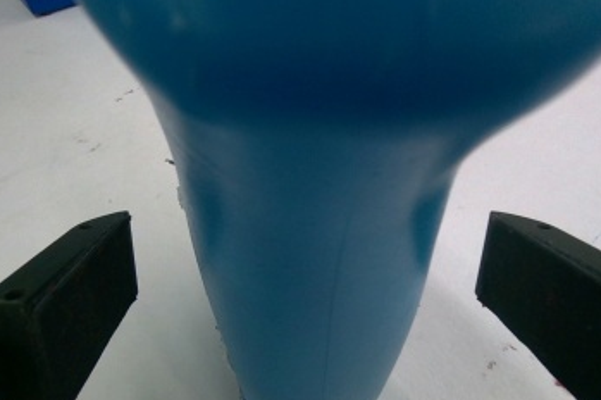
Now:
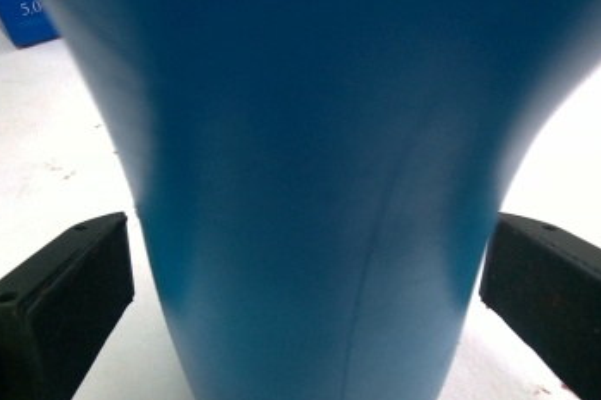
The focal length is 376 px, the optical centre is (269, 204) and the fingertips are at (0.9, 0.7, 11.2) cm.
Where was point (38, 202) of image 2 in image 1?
[70, 173]
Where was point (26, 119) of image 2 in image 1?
[51, 92]
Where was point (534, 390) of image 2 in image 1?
[503, 347]
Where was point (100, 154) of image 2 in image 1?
[124, 127]
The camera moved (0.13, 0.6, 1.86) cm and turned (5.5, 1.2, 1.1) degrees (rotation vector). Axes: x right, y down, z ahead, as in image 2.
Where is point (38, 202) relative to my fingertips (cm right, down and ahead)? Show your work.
In image 1: (70, 173)
Lens distortion: small
Without the rotation = (70, 173) rotated by (-5.5, -1.2, -1.1) degrees = (60, 213)
Disparity in x = 60 - 38 = 22 px
Pixels from centre = 60 - 269 = -209 px
Depth = (focal length · move right - pixels from centre · move ahead) / disparity = (376 · 0.13 - (-209) · 1.86) / 22 = (48.88 - (-388.74)) / 22 = 437.62 / 22 = 19.9 cm
Right of the camera ≈ -12.4 cm
Down from the camera ≈ -0.1 cm
Offset = (right, down, depth) - fingertips = (-12.4, -0.1, 19.9) - (0.9, 0.7, 11.2) = (-13.3, -0.8, 8.7) cm
If I closed now, would that point be between the fingertips? no
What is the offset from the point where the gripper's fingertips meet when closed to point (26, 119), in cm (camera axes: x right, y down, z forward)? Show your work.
In image 1: (51, 92)
Lens distortion: small
Without the rotation = (51, 92) rotated by (-5.5, -1.2, -1.1) degrees = (44, 133)
Disparity in x = 44 - 26 = 18 px
Pixels from centre = 44 - 269 = -225 px
Depth = (focal length · move right - pixels from centre · move ahead) / disparity = (376 · 0.13 - (-225) · 1.86) / 18 = (48.88 - (-418.5)) / 18 = 467.38 / 18 = 26.0 cm
Right of the camera ≈ -17.0 cm
Down from the camera ≈ -5.9 cm
Offset = (right, down, depth) - fingertips = (-17.0, -5.9, 26.0) - (0.9, 0.7, 11.2) = (-17.9, -6.6, 14.8) cm
If I closed now, would that point be between the fingertips? no
